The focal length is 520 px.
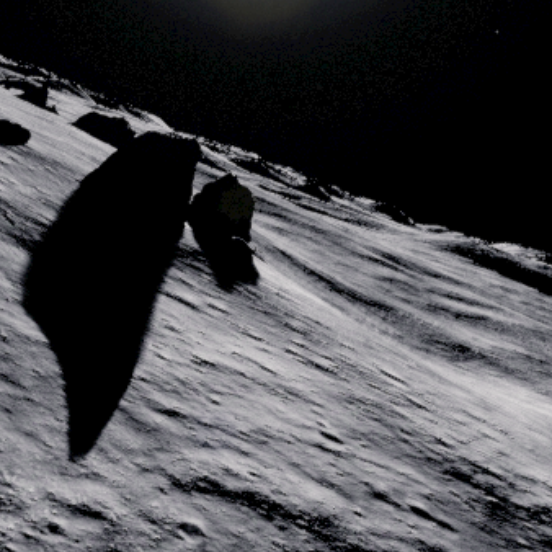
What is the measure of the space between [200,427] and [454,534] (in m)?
7.65

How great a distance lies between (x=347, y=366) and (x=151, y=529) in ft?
53.9

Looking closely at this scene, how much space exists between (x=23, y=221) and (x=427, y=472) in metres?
18.9

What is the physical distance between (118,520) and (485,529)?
11531 millimetres

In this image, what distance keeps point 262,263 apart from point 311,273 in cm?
3188

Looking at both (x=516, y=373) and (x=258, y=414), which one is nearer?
(x=258, y=414)

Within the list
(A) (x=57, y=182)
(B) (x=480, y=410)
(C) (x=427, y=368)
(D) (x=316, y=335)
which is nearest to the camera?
(D) (x=316, y=335)

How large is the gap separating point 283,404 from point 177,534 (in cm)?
816

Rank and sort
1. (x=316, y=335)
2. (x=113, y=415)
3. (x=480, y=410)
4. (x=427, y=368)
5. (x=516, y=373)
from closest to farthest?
(x=113, y=415), (x=316, y=335), (x=480, y=410), (x=427, y=368), (x=516, y=373)

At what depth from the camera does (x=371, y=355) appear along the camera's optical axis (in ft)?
97.6

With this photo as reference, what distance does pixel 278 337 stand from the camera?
24.4 metres

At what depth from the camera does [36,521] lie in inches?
332

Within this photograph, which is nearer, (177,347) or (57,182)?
(177,347)

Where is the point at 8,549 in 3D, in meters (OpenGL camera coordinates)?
(-4.21, -4.34, -7.68)

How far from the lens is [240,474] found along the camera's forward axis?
12571 millimetres

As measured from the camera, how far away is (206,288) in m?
27.1

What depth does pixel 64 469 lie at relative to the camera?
32.6 ft

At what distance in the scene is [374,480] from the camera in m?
15.4

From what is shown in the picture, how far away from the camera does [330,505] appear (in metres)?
13.1

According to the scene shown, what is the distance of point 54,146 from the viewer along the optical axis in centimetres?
4532

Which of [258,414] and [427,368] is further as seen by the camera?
[427,368]

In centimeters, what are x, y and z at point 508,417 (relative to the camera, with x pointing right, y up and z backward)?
(1418, -884, -3320)

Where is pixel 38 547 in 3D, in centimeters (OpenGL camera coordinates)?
(-386, -444, -795)
